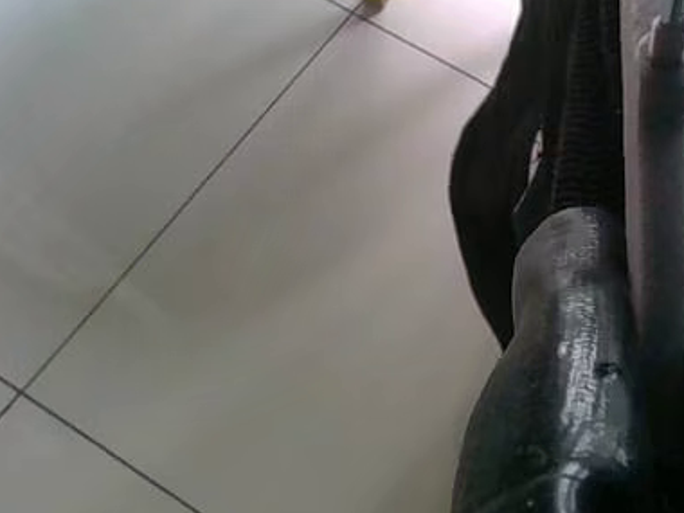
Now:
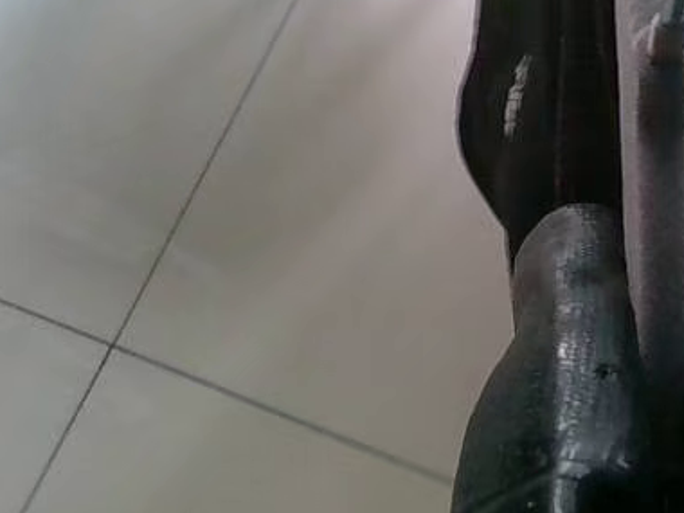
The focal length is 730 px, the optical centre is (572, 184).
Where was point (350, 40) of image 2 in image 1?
[351, 118]
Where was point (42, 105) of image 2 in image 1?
[22, 122]
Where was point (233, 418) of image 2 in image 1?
[135, 498]
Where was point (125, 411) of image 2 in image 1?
[18, 469]
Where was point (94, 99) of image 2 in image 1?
[77, 127]
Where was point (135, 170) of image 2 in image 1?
[101, 207]
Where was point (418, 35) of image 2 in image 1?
[420, 126]
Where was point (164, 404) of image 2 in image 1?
[64, 468]
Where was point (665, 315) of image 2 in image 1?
on the gripper
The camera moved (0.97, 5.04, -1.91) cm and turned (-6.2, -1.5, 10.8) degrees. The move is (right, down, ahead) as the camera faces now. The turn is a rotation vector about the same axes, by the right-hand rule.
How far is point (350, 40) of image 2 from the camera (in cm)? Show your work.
Same point in image 1: (351, 118)
Lens distortion: small
Without the rotation = (351, 118) rotated by (6.2, 1.5, -10.8) degrees = (353, 80)
Shift in y = 80 − 40 = 40 px
Pixels from centre = 80 − 184 = -104 px
Depth = (focal length × move down − pixels from centre × move ahead) ÷ shift = (730 × 5.04 − (-104) × (-1.91)) ÷ 40 = (3679.2 − 198.64) ÷ 40 = 3480.56 ÷ 40 = 87.0 cm
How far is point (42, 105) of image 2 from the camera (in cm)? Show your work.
Same point in image 1: (22, 122)
Lens distortion: small
Without the rotation = (22, 122) rotated by (6.2, 1.5, -10.8) degrees = (38, 146)
Shift in y = 146 − 105 = 41 px
Pixels from centre = 146 − 184 = -38 px
Depth = (focal length × move down − pixels from centre × move ahead) ÷ shift = (730 × 5.04 − (-38) × (-1.91)) ÷ 41 = (3679.2 − 72.58) ÷ 41 = 3606.62 ÷ 41 = 88.0 cm
